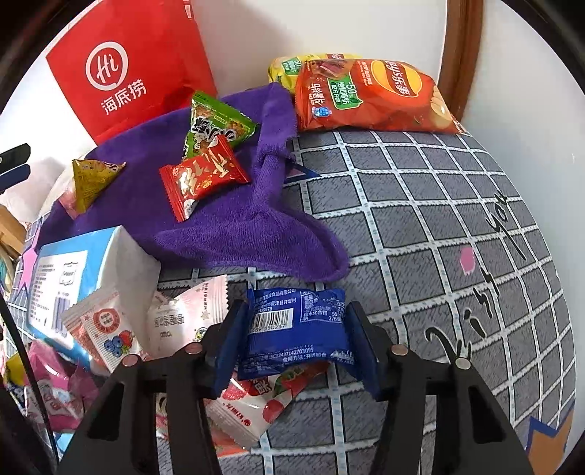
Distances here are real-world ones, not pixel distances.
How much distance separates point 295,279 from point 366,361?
73 mm

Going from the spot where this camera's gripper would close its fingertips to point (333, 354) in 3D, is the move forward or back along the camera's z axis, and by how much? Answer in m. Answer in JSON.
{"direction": "back", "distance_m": 0.043}

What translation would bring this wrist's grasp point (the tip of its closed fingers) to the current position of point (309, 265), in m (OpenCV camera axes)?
(0.006, -0.027, 0.004)

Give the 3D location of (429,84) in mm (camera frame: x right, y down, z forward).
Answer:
(156, -193, 176)

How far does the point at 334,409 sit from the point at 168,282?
139 millimetres

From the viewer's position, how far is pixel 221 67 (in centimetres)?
28.6

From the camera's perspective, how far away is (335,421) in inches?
3.73

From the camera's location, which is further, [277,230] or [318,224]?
[318,224]

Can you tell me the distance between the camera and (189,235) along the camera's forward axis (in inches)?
4.81

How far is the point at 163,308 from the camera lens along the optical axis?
0.372 ft

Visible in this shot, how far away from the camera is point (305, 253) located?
5.14 inches

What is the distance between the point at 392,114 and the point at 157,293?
270mm

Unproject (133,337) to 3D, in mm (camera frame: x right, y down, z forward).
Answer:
(-80, 44, 83)

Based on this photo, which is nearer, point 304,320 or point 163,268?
point 304,320

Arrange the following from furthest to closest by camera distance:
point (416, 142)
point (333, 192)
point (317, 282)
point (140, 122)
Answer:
point (140, 122), point (416, 142), point (333, 192), point (317, 282)

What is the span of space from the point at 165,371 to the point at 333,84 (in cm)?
26.2

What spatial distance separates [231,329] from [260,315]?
0.069 feet

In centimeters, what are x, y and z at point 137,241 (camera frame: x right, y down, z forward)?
(-10.6, -0.5, 12.3)

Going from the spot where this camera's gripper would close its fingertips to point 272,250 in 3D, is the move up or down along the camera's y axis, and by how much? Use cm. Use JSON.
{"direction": "up", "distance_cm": 3.5}

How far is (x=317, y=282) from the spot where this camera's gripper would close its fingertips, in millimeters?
21

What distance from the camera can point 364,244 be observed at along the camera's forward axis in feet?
0.472

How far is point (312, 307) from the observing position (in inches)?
4.14

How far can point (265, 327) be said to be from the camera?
0.327 ft

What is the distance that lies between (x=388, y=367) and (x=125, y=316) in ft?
0.397

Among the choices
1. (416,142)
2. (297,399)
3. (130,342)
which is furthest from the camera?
(416,142)

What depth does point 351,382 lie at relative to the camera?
0.343 feet

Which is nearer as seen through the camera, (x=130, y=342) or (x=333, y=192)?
(x=130, y=342)
